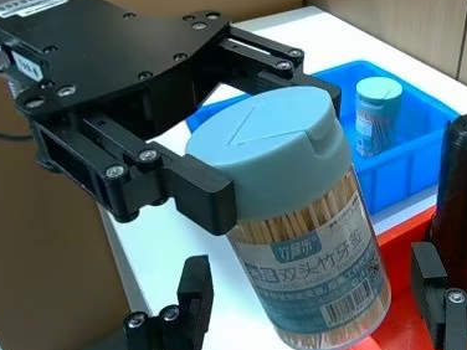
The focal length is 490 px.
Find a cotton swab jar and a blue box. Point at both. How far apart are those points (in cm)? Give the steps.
Cotton swab jar: pixel (303, 240), depth ≈ 14.5 cm
Blue box: pixel (403, 171), depth ≈ 46.6 cm
Difference across the image ≈ 9.9 cm
Depth difference = 46.6 − 14.5 = 32.1 cm
Straight-line distance = √(difference across the image² + depth difference²) = √(9.9² + 32.1²) = 33.6 cm
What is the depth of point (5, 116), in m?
0.74
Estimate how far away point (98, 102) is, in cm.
15.9
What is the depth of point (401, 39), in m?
0.78
